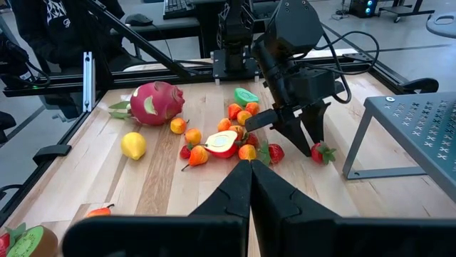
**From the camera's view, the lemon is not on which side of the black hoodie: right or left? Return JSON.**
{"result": "left"}

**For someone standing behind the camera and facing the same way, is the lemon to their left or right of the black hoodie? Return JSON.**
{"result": "right"}

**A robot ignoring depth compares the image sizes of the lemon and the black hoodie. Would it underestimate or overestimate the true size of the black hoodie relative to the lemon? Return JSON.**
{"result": "underestimate"}

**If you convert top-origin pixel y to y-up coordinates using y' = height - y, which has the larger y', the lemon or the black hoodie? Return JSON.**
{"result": "the black hoodie"}

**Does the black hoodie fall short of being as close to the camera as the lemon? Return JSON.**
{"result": "yes"}

